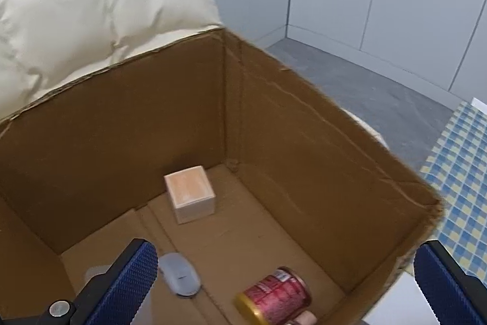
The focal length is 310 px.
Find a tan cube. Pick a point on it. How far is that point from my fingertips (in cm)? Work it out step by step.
Where the fingertips would meet: pixel (283, 234), depth ≈ 13.1 cm
Tan cube: pixel (190, 190), depth ≈ 35.8 cm
Forward = object depth - fingertip depth = 35.8 - 13.1 = 22.7 cm
Right of the fingertips ≈ -11.3 cm
Down from the fingertips ≈ 0.9 cm
Total distance = √(forward² + right² + down²) = √(22.7² + (-11.3)² + 0.9²) = 25.4 cm
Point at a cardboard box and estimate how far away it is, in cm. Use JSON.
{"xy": [62, 180], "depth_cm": 26.3}
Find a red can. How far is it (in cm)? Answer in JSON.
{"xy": [274, 301], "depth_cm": 27.5}
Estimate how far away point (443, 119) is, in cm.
123.7
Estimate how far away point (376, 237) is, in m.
0.262
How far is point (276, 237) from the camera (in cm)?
38.5
